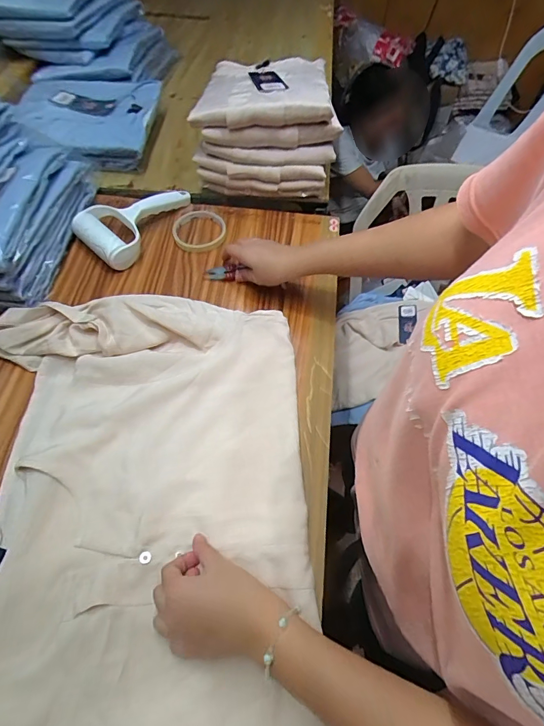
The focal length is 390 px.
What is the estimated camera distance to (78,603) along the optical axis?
38.0 centimetres

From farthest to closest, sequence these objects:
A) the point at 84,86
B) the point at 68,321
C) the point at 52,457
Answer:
the point at 84,86 → the point at 68,321 → the point at 52,457

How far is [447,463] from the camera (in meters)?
0.202

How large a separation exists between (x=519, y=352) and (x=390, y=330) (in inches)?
35.98

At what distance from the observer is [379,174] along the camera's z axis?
5.464ft

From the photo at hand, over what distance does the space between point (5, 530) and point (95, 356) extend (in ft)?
0.701

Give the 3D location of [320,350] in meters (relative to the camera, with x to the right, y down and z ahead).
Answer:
(0.068, -0.017, 0.541)

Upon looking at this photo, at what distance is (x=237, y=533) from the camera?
0.415 meters

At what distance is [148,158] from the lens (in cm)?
71.8

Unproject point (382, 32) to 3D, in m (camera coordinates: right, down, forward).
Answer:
(0.452, -1.350, 1.593)

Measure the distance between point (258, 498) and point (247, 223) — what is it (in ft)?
1.491

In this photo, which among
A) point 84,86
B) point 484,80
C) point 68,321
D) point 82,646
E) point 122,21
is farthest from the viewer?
point 484,80

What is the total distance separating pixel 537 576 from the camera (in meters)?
0.143

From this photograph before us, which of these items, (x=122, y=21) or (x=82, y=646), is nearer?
(x=82, y=646)

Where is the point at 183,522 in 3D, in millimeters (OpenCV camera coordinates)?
(-95, 172, 419)

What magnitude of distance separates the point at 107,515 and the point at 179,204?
0.494m

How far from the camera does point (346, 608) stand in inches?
44.43

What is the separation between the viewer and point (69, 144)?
655 millimetres

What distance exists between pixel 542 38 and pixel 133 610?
82.99 inches

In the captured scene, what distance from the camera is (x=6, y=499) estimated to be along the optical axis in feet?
1.398

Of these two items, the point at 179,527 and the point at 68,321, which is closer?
the point at 179,527

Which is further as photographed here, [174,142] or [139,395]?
[174,142]

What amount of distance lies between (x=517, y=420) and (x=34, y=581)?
0.449 metres
